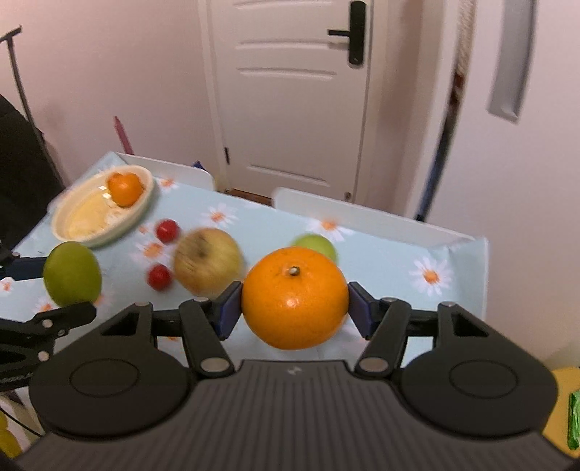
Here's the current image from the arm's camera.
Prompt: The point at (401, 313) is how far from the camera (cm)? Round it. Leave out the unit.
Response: 8

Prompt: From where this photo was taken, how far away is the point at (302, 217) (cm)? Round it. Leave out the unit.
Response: 37

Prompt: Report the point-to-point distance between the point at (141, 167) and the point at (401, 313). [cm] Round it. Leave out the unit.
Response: 48

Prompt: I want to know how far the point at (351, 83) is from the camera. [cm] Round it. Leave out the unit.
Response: 102

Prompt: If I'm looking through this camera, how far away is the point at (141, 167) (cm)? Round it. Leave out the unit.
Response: 43

